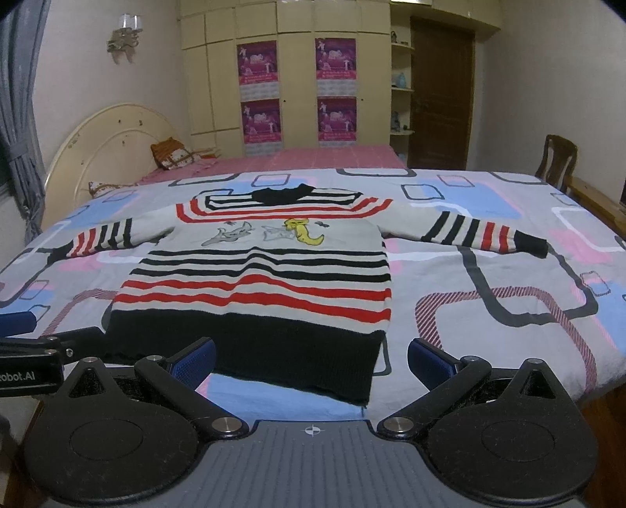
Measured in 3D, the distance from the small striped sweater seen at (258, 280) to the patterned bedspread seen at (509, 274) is 39.3 centimetres.
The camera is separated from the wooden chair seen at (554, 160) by 164.8 centimetres.
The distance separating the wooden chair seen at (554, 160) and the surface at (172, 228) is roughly 263.5 centimetres.
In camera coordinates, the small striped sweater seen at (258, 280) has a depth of 39.2 centimetres.
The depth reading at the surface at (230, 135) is 262.7 centimetres.
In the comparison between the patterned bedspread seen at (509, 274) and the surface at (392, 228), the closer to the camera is the patterned bedspread seen at (509, 274).
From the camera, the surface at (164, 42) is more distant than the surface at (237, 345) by 142.1 centimetres.
